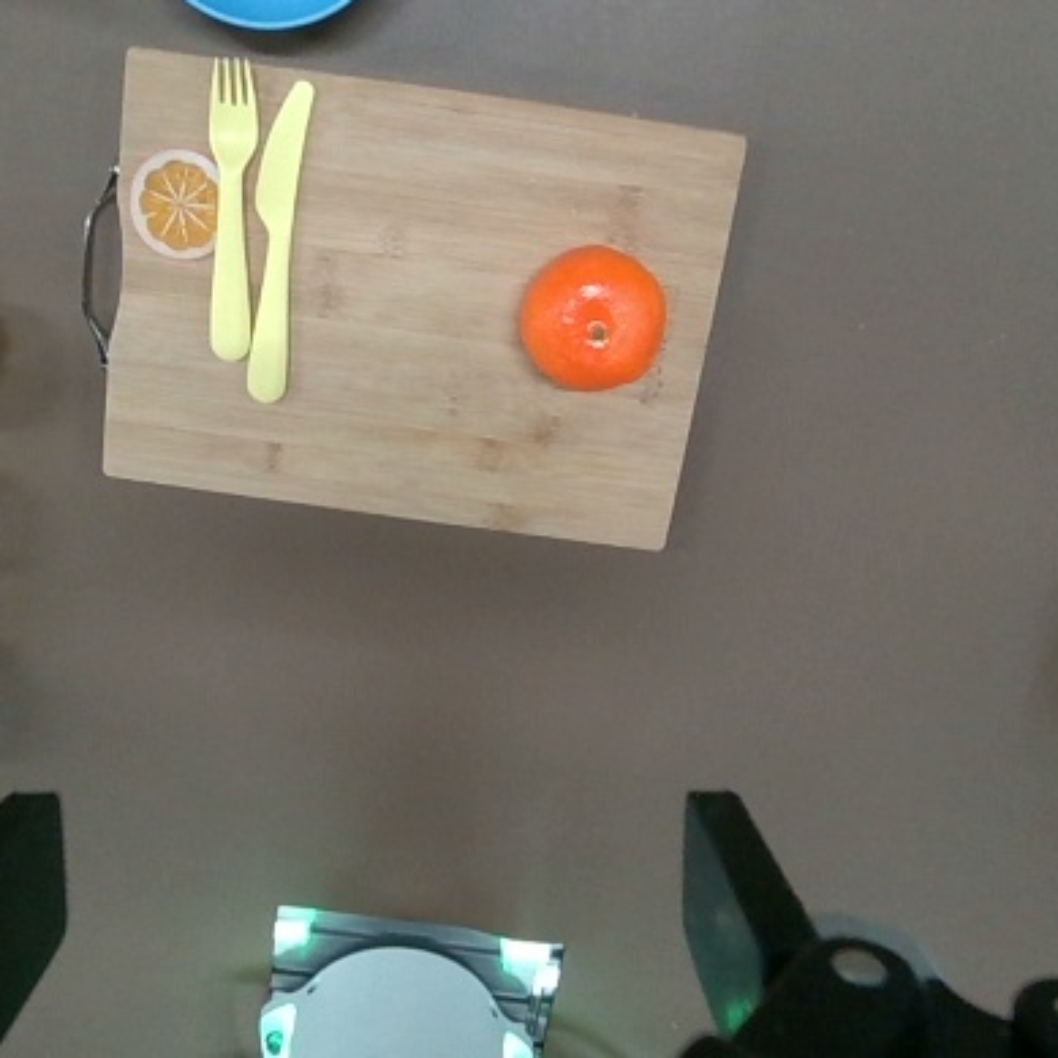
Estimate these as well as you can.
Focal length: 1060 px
1. What distance is there between the bamboo cutting board at (439, 199) and the orange at (594, 303), in mm? Just the number.
106
2. How broad is the orange at (594, 303), in mm? Just the number.
72
3. Looking at this photo, what's the depth of the orange at (594, 303), in mm? Just the number.
522
